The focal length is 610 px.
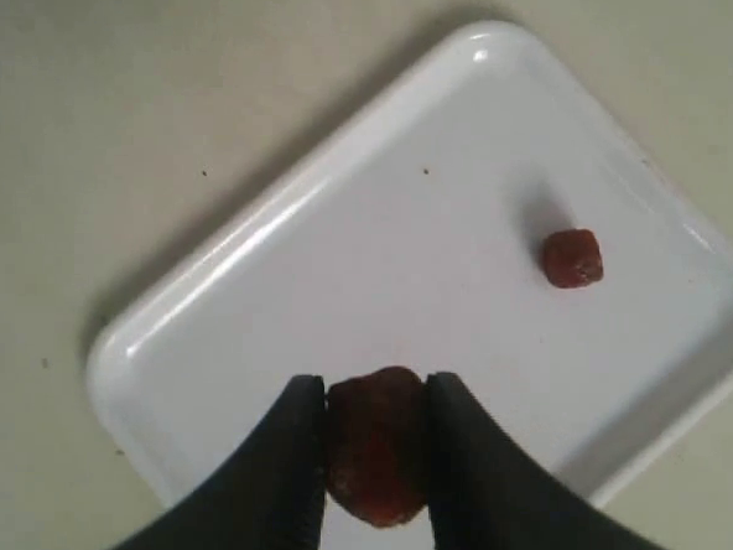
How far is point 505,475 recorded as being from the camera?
8.2cm

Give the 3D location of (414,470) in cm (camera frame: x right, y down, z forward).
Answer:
(0.8, 3.3, 10.5)

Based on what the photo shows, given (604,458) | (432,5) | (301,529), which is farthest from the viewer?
(432,5)

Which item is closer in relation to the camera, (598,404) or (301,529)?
(301,529)

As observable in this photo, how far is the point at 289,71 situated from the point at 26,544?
24.7 cm

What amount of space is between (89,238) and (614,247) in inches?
9.51

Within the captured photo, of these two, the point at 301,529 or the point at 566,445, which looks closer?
the point at 301,529

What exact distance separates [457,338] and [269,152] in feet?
0.40

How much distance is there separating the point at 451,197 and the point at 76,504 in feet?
0.72

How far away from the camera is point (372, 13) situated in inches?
11.41

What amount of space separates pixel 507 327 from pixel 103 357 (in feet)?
0.60

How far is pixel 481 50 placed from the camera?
28.2cm

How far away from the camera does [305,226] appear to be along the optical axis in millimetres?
283

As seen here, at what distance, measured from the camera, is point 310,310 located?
28.1 centimetres

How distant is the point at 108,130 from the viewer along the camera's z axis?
29.1cm

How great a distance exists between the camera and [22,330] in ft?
0.94

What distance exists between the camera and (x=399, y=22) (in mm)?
289

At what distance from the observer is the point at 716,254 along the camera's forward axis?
0.27m

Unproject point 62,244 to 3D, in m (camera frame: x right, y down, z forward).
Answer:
(-0.142, -0.014, 0.289)

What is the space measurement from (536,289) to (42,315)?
0.747 ft

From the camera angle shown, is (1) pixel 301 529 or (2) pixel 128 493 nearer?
(1) pixel 301 529

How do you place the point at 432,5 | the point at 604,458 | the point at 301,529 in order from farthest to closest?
the point at 432,5 > the point at 604,458 > the point at 301,529

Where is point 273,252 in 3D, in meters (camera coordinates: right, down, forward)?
(-0.043, -0.011, 0.283)
